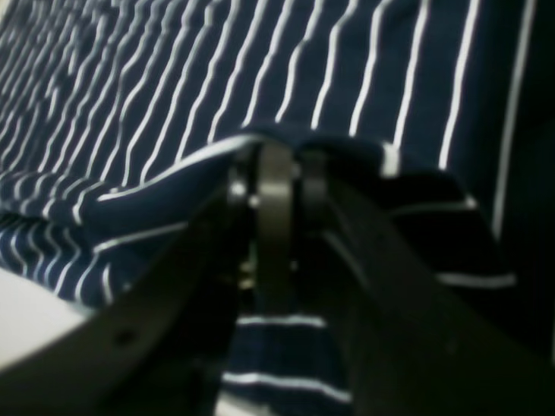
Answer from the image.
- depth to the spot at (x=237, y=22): 31.0 cm
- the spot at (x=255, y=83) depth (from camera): 28.2 cm
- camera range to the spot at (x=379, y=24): 24.6 cm
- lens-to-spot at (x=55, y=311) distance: 30.8 cm
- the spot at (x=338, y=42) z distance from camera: 25.7 cm
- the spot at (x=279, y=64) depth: 27.5 cm
